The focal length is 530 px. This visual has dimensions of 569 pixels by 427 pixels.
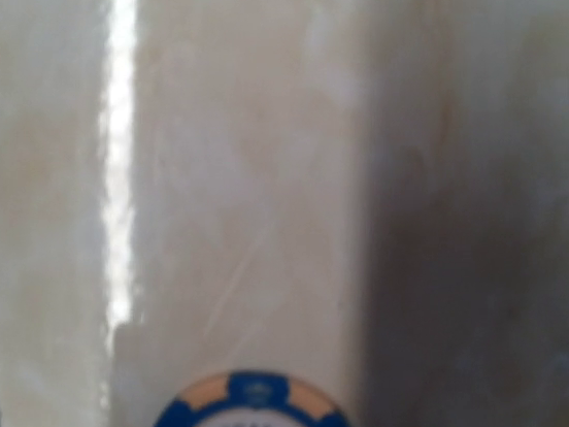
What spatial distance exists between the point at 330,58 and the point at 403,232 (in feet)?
0.104

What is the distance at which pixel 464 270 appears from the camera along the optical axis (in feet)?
0.293

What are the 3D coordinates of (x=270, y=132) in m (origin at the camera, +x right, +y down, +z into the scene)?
(-0.002, -0.013, 0.086)

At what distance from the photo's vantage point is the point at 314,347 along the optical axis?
9.0cm

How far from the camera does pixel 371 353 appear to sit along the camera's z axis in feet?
0.296

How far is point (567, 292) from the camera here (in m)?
0.090

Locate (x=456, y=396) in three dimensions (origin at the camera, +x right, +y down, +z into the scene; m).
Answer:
(0.032, 0.034, 0.092)

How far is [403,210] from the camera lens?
3.46 inches

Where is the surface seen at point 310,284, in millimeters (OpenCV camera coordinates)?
(4, 12, 89)

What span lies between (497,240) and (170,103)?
0.061 m

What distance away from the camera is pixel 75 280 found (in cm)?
8.8

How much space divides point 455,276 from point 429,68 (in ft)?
0.118

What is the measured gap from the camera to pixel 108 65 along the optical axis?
8.4 cm

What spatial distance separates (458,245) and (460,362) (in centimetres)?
2.1

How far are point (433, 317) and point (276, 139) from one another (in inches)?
1.62

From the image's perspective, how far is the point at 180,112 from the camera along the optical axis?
8.5 centimetres

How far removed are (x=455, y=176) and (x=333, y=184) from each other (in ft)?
0.069

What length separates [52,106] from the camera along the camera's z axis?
0.085 m
